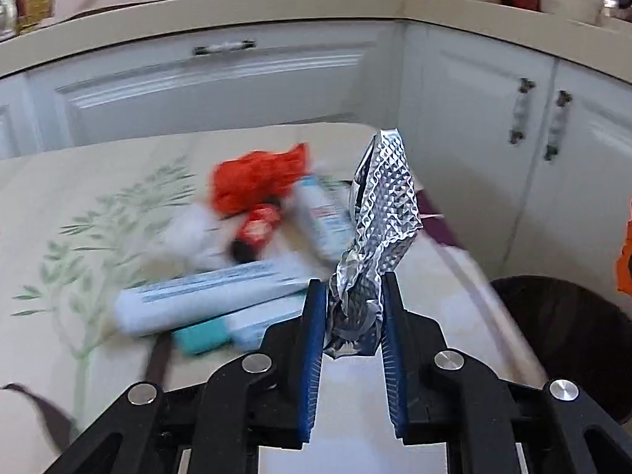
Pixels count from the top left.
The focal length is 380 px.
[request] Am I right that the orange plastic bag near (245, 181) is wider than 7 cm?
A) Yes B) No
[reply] B
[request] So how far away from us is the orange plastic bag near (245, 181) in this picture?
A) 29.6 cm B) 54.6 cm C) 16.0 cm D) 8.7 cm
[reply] A
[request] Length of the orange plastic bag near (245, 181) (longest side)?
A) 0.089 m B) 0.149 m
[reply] A
